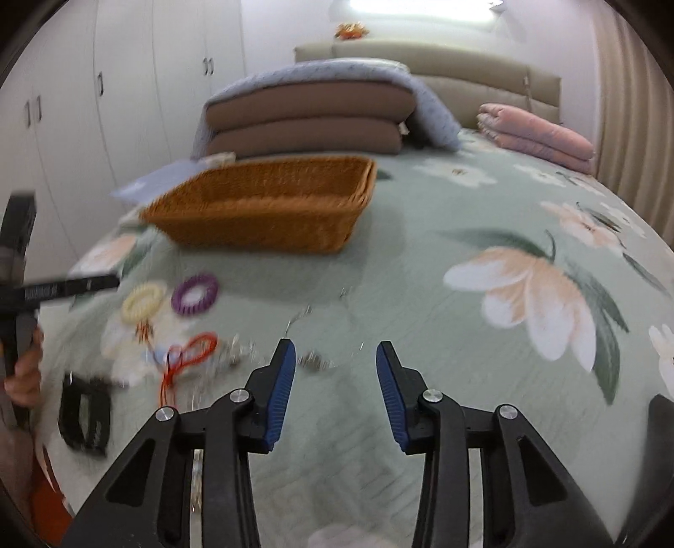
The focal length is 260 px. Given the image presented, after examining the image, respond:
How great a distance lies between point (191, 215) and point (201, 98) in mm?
1683

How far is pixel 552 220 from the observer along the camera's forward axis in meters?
0.321

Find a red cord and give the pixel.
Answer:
(190, 350)

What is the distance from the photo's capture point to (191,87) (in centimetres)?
110.0

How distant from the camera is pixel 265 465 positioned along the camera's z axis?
0.114 m

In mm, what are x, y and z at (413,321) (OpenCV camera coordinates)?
(59, 31, 189)

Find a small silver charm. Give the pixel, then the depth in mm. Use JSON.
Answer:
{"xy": [312, 361], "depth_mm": 168}

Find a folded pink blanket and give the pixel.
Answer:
(539, 135)

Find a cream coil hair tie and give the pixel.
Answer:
(143,302)

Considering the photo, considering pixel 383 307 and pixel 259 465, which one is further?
pixel 383 307

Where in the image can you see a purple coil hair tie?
(195, 294)

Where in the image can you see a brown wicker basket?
(261, 202)

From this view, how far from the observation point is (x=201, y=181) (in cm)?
36.2

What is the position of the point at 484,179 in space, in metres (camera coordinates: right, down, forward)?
(0.323, -0.222, 0.467)

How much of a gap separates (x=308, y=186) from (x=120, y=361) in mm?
327

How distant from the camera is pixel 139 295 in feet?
0.763

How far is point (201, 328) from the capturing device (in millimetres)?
196

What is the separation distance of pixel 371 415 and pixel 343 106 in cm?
70.7

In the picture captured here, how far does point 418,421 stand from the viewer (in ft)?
0.226

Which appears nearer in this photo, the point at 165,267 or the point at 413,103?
the point at 165,267

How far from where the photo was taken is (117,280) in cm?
19.0

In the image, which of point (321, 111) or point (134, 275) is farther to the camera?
point (321, 111)

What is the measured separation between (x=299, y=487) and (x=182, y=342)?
0.148 metres
